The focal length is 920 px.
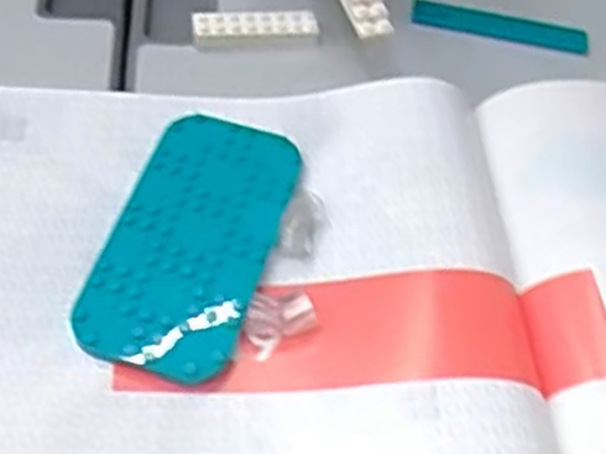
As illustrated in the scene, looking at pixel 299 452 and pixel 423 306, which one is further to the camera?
pixel 423 306

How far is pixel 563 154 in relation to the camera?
1.346 ft

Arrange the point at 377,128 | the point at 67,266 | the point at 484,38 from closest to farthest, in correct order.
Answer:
the point at 67,266
the point at 377,128
the point at 484,38

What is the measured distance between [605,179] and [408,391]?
5.53 inches

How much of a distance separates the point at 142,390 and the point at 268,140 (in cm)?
12.6

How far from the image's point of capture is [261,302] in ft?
1.15

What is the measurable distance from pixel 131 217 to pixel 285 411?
10.0 centimetres

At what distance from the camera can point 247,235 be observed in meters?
0.37

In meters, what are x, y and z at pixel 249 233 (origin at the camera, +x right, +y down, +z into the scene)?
(-0.022, 0.002, 0.370)

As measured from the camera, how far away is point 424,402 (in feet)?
1.08

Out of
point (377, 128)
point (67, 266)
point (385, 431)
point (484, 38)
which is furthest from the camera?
point (484, 38)

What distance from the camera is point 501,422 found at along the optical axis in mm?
329

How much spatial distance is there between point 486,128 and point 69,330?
206 millimetres

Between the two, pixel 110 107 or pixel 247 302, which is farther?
pixel 110 107

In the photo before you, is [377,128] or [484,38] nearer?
[377,128]

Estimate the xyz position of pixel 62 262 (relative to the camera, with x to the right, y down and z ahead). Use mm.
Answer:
(-95, 14, 360)

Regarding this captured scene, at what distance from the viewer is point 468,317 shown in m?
0.36

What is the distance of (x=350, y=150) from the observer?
1.324ft

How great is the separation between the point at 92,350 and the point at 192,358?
37 millimetres

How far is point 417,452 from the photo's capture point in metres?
0.32

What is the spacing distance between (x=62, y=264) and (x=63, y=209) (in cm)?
2.7

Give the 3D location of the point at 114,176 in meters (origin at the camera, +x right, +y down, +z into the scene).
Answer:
(-0.080, -0.022, 0.387)

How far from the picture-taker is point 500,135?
418 mm
